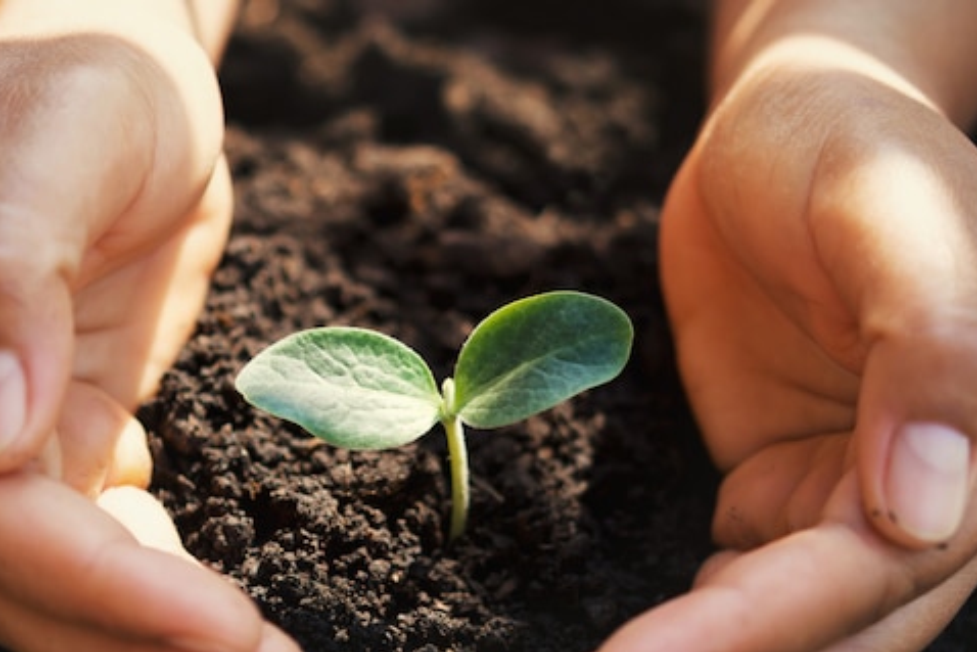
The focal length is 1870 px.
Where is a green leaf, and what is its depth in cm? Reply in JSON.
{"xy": [346, 387], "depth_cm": 30.9}
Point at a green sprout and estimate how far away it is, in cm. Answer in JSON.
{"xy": [409, 393], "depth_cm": 31.5}
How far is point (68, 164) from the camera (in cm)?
28.8
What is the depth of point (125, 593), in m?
0.268
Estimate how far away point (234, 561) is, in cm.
31.8
